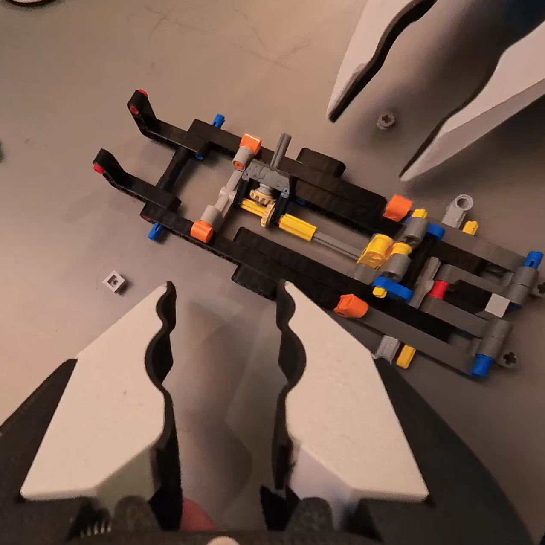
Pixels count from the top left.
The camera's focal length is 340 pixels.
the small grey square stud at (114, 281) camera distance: 16.2 cm
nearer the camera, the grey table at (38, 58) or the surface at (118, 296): the surface at (118, 296)
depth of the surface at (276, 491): 13.6 cm
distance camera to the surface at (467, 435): 14.9 cm
